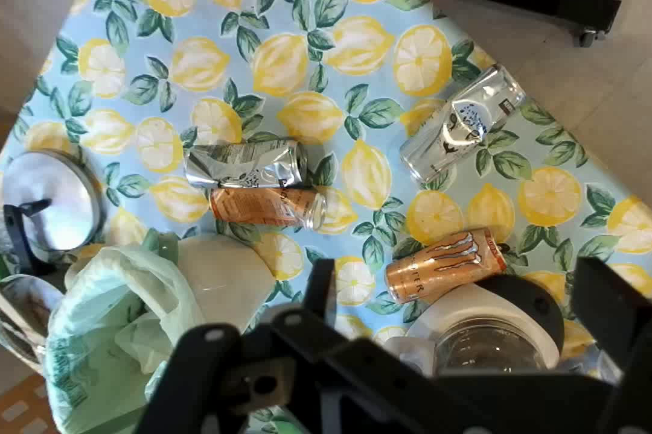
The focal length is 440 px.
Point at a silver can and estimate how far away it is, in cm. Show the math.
Location: (461, 123)
Endpoints: (408, 167), (517, 84)
Apparent size = sqrt((517 - 408)^2 + (167 - 84)^2) = 137 px
Physical size ≈ 15.1 cm
Depth = focal length * physical size / apparent size = 440 * 15.1 / 137 = 48.5 cm
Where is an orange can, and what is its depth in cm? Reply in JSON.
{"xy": [265, 207], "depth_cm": 60.4}
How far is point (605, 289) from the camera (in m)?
0.137
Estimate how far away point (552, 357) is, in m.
0.556
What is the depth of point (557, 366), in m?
0.617
